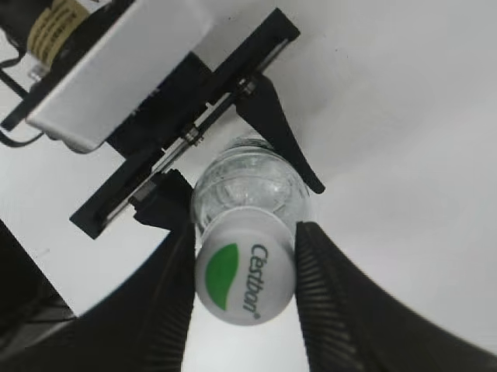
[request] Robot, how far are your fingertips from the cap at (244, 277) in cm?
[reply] 0.9 centimeters.
